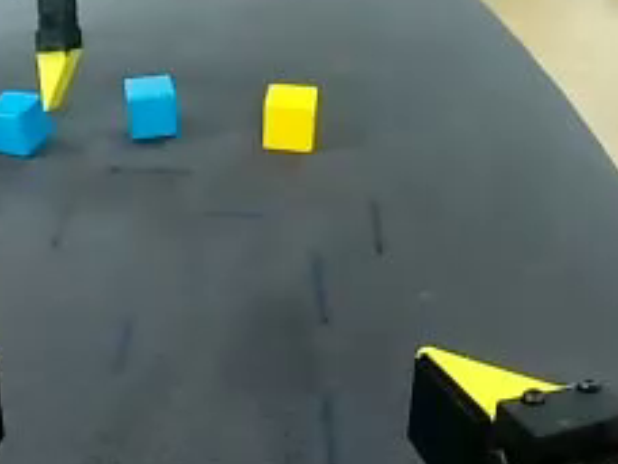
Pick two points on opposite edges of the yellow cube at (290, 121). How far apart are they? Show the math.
Actual size: about 4.1 cm
Endpoints: (290, 85), (290, 153)
Apparent size = 153 - 85 = 68 px
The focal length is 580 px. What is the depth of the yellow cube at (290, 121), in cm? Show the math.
Distance from the camera = focal length * actual size / apparent size = 580 * 4.1 / 68 = 35.0 cm
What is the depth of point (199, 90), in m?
0.415
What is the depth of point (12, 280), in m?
0.257
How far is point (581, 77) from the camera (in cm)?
215.3
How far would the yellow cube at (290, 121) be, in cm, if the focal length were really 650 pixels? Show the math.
Distance from the camera = focal length * actual size / apparent size = 650 * 4.1 / 68 = 39.2 cm
